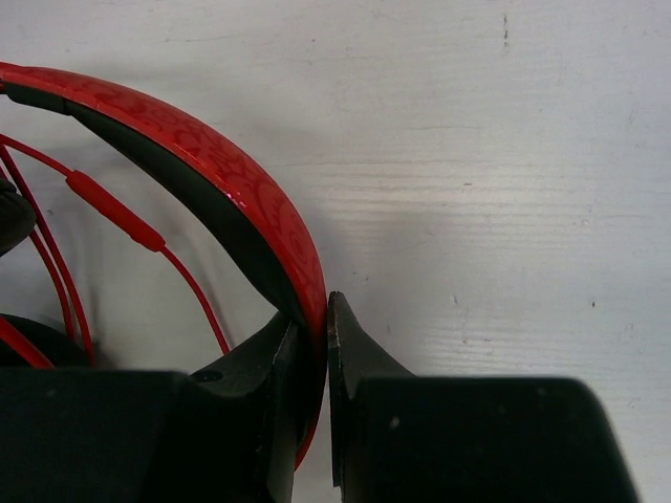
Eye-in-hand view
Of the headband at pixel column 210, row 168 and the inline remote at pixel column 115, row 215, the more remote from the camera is the inline remote.
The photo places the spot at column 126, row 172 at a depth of 0.189m.
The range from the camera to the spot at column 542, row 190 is 0.163m.
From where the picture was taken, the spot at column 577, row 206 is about 0.162m away.
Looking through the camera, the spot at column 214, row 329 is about 0.185m away.
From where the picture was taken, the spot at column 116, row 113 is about 0.095m away.
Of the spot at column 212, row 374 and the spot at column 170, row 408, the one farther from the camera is the spot at column 212, row 374.
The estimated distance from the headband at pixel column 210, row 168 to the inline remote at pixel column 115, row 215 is 0.094m.
